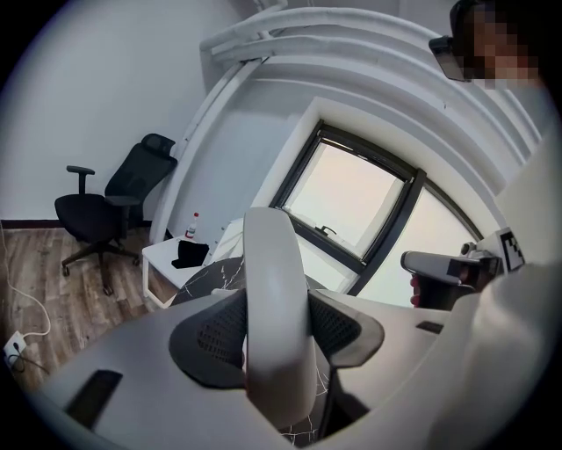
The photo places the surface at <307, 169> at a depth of 110.5 cm.
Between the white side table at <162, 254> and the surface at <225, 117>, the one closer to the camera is the white side table at <162, 254>.
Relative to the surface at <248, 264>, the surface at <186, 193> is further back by 110.5 cm.
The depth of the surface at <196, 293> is 29.7 cm.
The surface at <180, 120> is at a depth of 96.2 cm.
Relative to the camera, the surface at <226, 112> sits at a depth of 103.5 cm.
